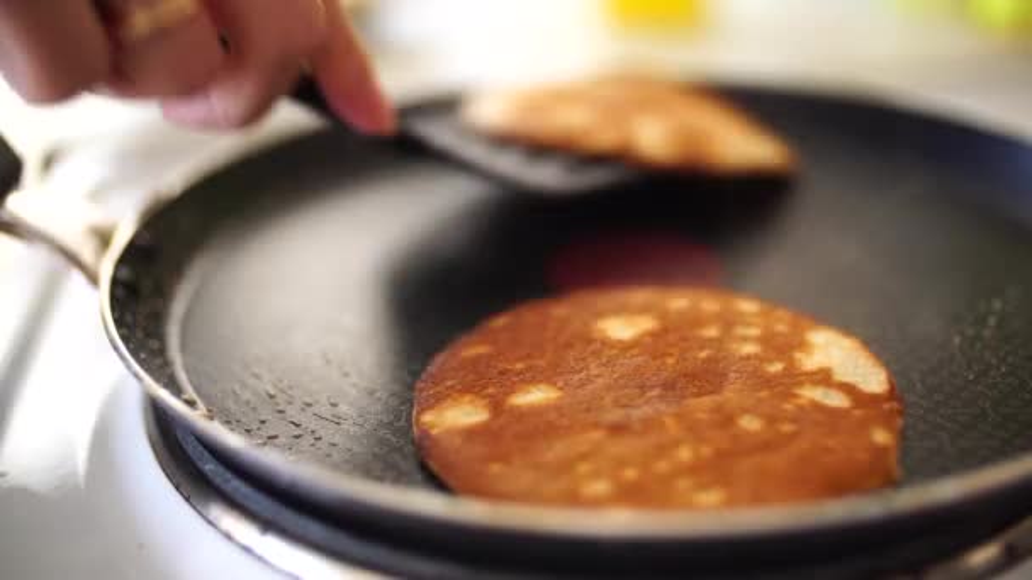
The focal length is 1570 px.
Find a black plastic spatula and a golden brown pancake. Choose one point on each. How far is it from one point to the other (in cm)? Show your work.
Black plastic spatula: at (493, 151), depth ≈ 49.6 cm
Golden brown pancake: at (657, 404), depth ≈ 38.0 cm
Gap across the image ≈ 8.3 cm
Depth gap = 49.6 − 38.0 = 11.6 cm
Straight-line distance = √(gap across the image² + depth gap²) = √(8.3² + 11.6²) = 14.3 cm
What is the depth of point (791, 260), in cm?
47.3
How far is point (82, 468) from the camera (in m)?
0.39
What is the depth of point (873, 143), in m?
0.54
